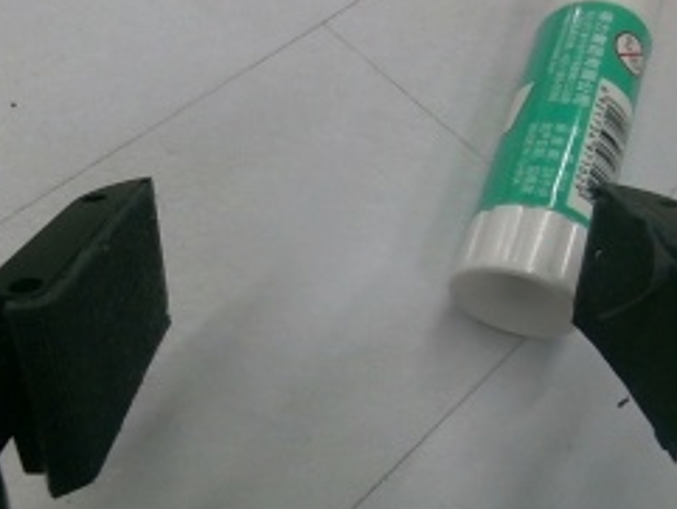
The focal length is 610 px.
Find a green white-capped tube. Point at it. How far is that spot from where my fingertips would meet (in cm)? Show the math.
Where the fingertips would meet: pixel (358, 252), depth ≈ 10.8 cm
Green white-capped tube: pixel (566, 142), depth ≈ 11.3 cm
Forward = object depth - fingertip depth = 11.3 - 10.8 = 0.5 cm
Right of the fingertips ≈ 3.9 cm
Down from the fingertips ≈ -2.1 cm
Straight-line distance = √(forward² + right² + down²) = √(0.5² + 3.9² + (-2.1)²) = 4.5 cm
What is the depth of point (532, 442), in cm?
11.4
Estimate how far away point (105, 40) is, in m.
0.153
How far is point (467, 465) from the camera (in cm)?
11.2
